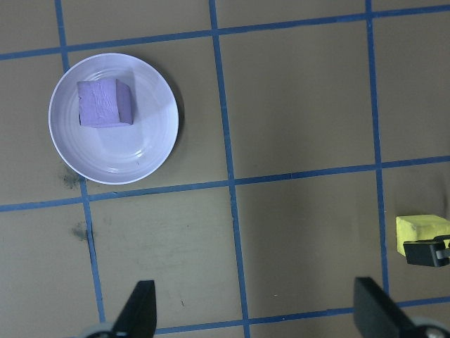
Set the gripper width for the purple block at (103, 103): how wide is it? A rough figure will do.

About 0.08m.

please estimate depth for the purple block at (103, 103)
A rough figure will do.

Estimated at 0.45m.

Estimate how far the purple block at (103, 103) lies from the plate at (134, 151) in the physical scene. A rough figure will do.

Roughly 0.09m in a straight line.

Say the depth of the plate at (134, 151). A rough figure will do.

About 0.52m from the camera.

